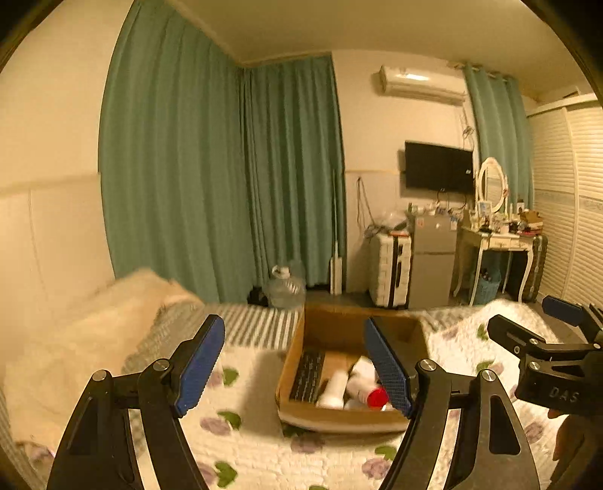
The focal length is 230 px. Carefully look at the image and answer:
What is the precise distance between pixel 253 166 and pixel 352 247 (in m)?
1.210

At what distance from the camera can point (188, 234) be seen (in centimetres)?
128.6

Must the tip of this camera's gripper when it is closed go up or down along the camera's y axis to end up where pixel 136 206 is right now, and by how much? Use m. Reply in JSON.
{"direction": "up", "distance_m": 0.278}

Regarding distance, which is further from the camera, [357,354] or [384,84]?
[384,84]

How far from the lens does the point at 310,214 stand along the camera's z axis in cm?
214.1

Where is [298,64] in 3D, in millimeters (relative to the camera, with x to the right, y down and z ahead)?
(56, -1975, 1753)

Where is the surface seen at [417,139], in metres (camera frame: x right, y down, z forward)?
(1.148, -1.089, 1.707)

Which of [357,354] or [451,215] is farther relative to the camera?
[451,215]

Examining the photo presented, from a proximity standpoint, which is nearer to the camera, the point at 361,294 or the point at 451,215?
the point at 451,215

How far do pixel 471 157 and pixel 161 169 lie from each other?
97.79 inches

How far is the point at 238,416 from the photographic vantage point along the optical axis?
0.292 metres

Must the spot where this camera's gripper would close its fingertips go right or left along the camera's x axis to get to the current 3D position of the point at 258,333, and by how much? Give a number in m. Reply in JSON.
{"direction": "left", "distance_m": 0.077}

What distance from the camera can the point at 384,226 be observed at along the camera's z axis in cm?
175.5

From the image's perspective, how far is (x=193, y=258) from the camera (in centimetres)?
133.5

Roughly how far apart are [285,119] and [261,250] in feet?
4.334

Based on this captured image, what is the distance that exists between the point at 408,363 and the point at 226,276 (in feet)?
5.785

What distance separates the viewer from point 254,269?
2329 millimetres

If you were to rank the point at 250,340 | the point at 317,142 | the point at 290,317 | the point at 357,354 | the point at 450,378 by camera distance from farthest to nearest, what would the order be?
the point at 317,142 → the point at 290,317 → the point at 250,340 → the point at 357,354 → the point at 450,378

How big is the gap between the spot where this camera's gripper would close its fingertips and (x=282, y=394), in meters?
0.191

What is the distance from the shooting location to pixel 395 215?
1.678 meters

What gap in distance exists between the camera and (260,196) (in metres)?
2.173

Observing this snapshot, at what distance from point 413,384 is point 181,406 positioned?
81mm

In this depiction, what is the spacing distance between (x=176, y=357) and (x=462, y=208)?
94.71 inches

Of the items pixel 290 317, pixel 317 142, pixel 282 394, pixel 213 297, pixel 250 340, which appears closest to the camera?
pixel 282 394

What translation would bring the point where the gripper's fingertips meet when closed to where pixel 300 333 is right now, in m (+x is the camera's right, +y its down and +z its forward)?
(0.014, 0.094, 0.253)

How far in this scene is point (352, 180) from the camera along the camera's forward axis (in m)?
1.968

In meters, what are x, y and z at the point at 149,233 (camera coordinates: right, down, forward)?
(-0.724, -0.124, 1.005)
